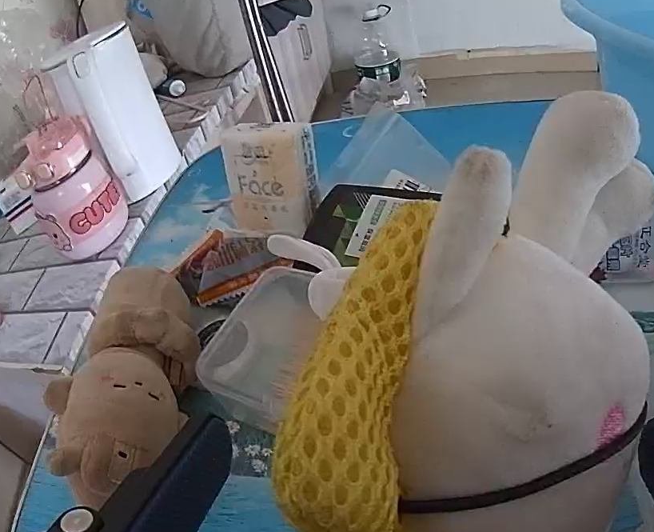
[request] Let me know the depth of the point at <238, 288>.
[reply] 23.1 cm.
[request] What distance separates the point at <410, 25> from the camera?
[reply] 155.5 cm.
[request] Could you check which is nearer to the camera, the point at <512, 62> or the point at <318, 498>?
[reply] The point at <318, 498>.
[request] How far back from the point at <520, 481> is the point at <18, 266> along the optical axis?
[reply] 52.3 cm.
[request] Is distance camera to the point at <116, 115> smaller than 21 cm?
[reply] No.
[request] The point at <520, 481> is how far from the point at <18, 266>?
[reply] 70.8 cm.
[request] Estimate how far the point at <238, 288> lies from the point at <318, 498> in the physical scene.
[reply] 16.9 cm.
